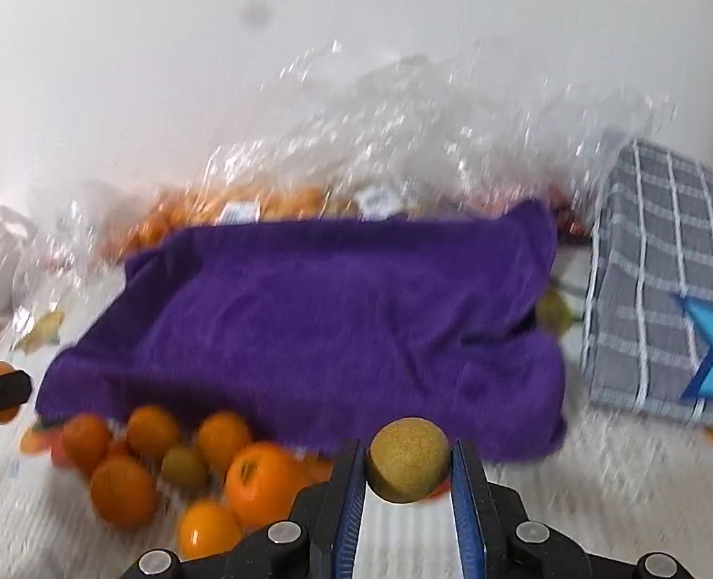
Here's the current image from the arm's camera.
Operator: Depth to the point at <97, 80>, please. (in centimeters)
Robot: Roughly 47.8 centimeters.
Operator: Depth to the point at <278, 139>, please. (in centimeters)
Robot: Roughly 47.0 centimeters.
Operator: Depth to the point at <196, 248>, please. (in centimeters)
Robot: Roughly 41.4 centimeters.
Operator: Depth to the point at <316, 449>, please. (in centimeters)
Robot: Roughly 22.0 centimeters.
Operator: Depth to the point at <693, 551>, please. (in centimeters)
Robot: Roughly 13.0 centimeters.
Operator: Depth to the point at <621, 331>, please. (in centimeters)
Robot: Roughly 23.7 centimeters.
